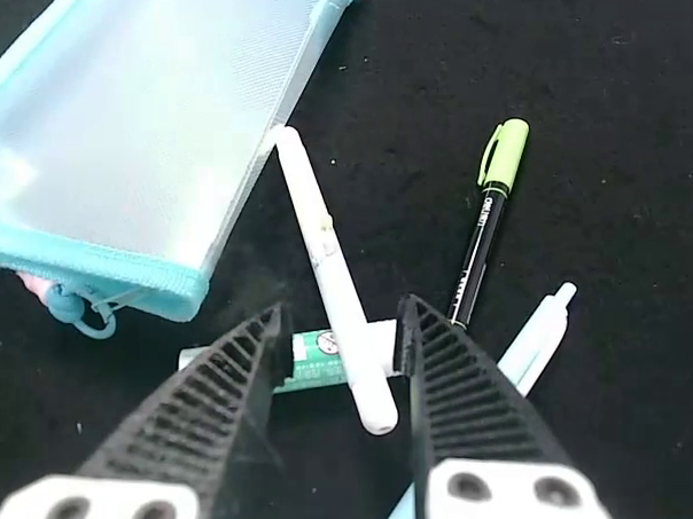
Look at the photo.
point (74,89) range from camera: 22.2cm.
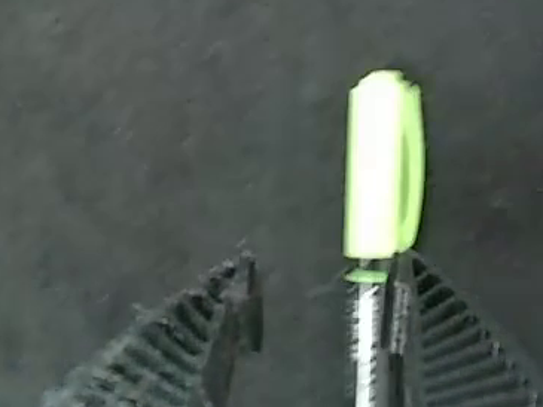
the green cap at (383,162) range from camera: 14.7cm.
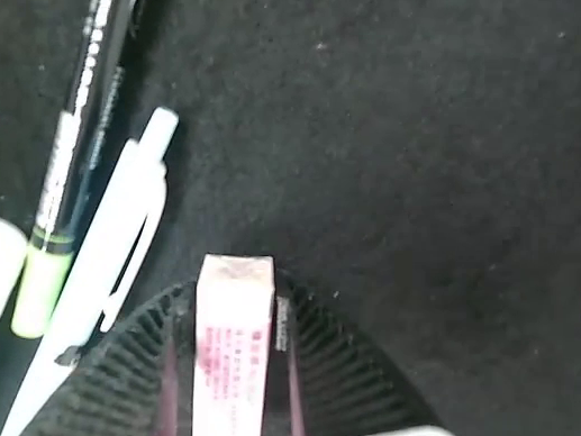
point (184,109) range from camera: 11.7cm.
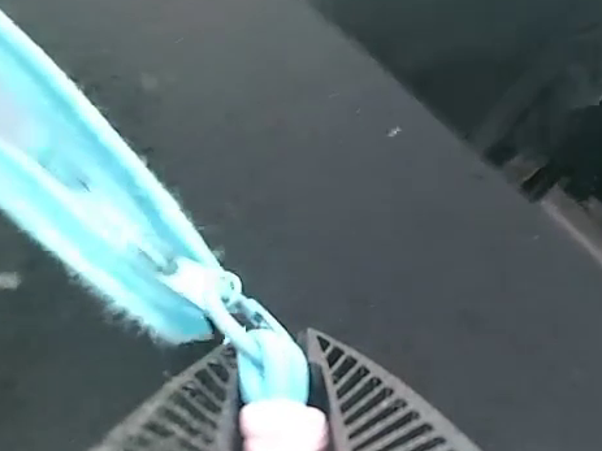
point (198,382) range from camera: 11.1cm.
